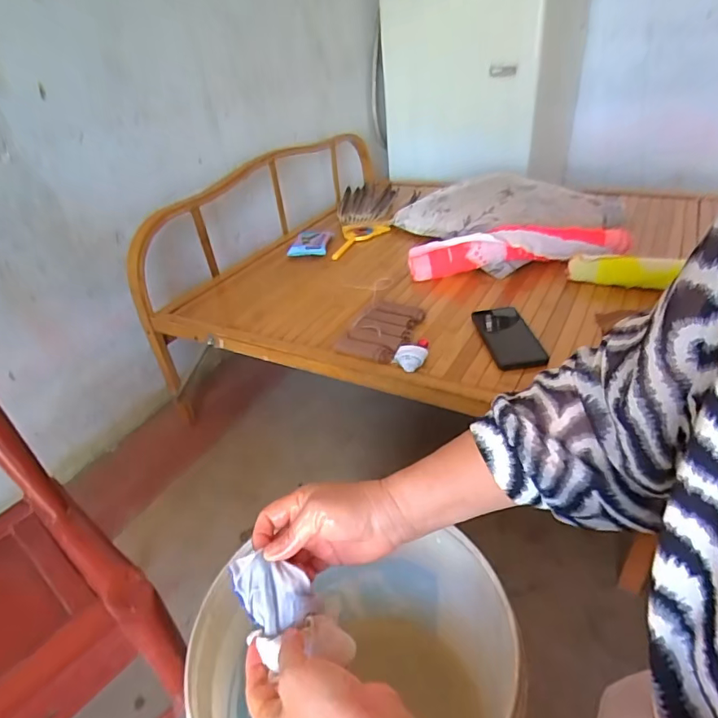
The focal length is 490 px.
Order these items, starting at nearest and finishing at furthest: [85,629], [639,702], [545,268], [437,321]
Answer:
[639,702]
[85,629]
[437,321]
[545,268]

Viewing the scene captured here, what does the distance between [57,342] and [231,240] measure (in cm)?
50.2

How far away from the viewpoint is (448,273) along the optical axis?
1023 mm

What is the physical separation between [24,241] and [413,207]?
0.838 meters

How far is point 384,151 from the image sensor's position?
1.799 meters

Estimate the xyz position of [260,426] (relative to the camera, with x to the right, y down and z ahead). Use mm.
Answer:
(-224, 152, 1104)

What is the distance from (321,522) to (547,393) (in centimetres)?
20.7

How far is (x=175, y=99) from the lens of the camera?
3.501ft

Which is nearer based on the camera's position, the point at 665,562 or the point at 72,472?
the point at 665,562

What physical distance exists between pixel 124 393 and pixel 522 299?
0.875 meters

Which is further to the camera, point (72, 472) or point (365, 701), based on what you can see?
point (72, 472)

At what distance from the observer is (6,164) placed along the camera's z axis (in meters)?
0.807

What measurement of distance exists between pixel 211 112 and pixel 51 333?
2.160 feet

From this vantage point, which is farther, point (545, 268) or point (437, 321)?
point (545, 268)

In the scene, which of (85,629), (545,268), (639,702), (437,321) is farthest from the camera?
(545,268)

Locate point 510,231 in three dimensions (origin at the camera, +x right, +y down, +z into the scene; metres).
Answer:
(0.304, -0.255, 0.977)

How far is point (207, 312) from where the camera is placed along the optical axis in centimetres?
98.1

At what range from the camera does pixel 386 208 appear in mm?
1402

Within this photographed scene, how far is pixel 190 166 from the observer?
1.251 m

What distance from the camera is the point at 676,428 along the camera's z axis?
271mm

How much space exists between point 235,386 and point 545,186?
2.945ft

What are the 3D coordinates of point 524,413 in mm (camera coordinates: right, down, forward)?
(131, 43, 388)

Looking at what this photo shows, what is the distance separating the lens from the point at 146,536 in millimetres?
900
